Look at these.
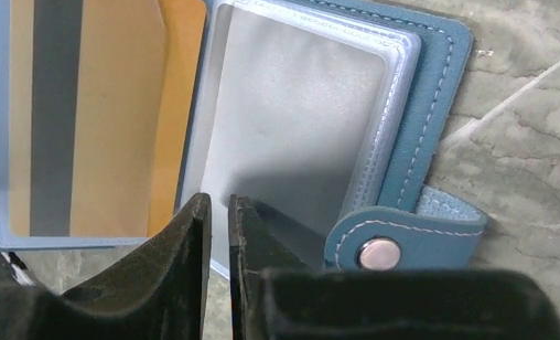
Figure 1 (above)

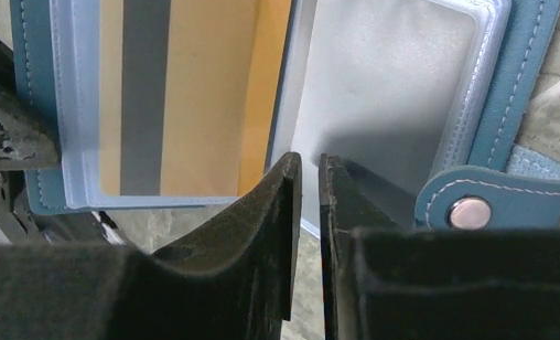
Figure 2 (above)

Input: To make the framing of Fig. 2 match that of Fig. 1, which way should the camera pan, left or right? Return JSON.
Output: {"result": "right"}
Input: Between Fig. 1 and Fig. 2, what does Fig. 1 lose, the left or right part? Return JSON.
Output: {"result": "left"}
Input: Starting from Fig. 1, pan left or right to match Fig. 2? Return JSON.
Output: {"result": "left"}
